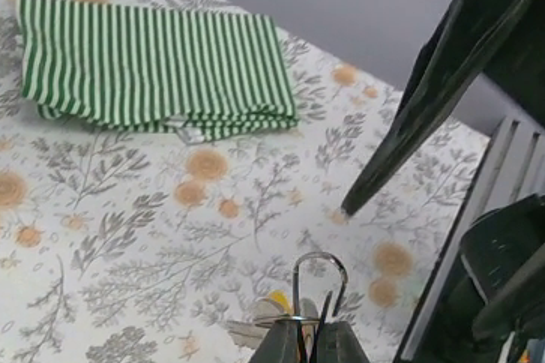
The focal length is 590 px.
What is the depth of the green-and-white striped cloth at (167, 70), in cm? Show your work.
True size ≈ 26.0 cm
Edge pixels: (25, 58), (288, 82)
Size in the image = √((288 - 25)² + (82 - 58)²) = 264 px
Distance = focal length · true size / size in the image = 590 · 26.0 / 264 = 58.1 cm
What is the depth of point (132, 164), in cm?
55.3
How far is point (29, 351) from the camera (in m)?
0.436
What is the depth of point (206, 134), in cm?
58.6
